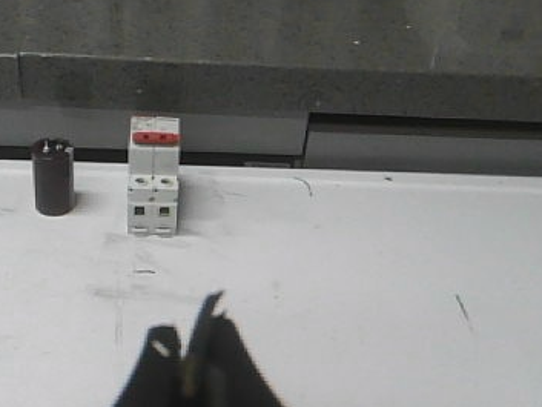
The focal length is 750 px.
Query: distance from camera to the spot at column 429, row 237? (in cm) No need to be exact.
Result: 57 centimetres.
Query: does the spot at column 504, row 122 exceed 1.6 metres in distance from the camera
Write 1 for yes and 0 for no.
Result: 0
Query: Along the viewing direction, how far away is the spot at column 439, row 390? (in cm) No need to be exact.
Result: 45 centimetres.
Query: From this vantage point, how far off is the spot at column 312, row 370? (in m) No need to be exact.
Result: 0.45 metres.
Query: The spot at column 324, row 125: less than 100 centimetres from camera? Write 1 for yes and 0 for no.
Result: 1
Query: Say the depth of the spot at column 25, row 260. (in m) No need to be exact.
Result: 0.50 metres.
